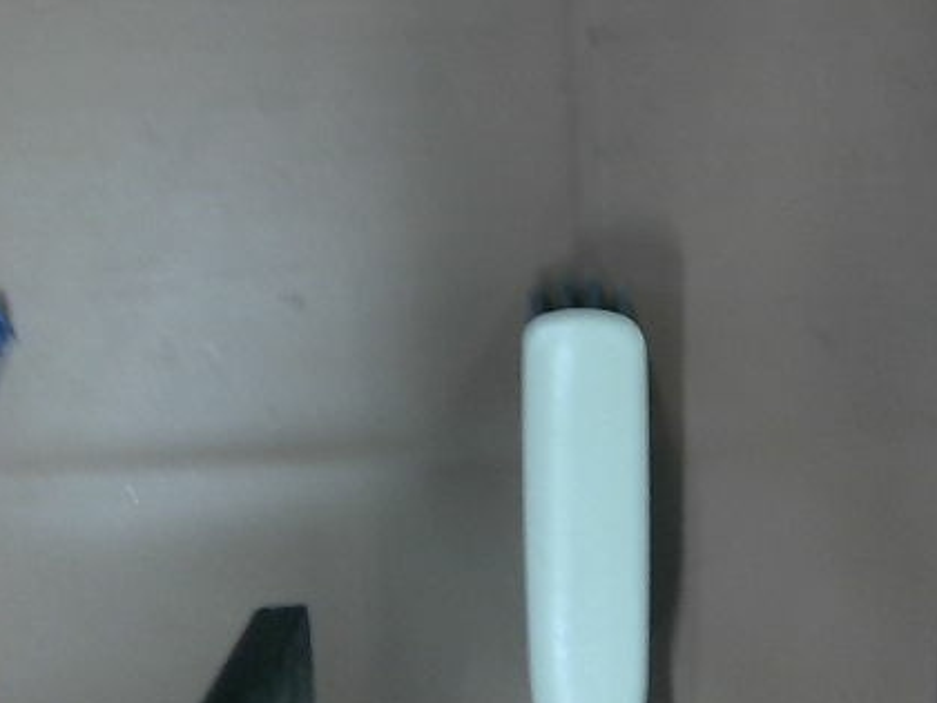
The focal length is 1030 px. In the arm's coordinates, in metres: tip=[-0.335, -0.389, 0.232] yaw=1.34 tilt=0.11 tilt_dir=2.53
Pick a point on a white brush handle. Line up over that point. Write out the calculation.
White brush handle: pixel (585, 355)
Where the gripper would land: (575, 424)
Offset right in the image: about 0.004 m
Offset up in the image: about 0.023 m
Image right, in the arm's axes = (cos(yaw), sin(yaw)) = (cos(1.34), sin(1.34)) = (0.229, 0.973)
Image up, in the arm's axes = (-sin(yaw), cos(yaw)) = (-0.973, 0.229)
Move = offset right * image right + offset up * image up = 0.004 * (0.229, 0.973) + 0.023 * (-0.973, 0.229) = (-0.021, 0.009) m
Target = tip + move = (-0.335, -0.389) + (-0.021, 0.009) = (-0.356, -0.380) m
Distance to move = sqrt((-0.021)^2 + 0.009^2) = 0.023 m
Lined up before moving (within 0.02 m)? 0.023 >= 0.02, so no
